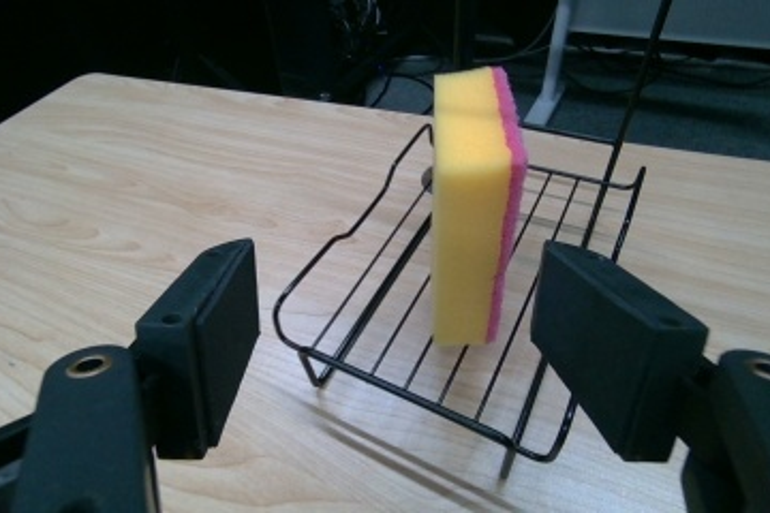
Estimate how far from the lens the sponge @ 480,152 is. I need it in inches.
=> 6.2 in
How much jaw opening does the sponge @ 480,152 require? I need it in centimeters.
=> 3.0 cm
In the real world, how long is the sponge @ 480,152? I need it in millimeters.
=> 124 mm
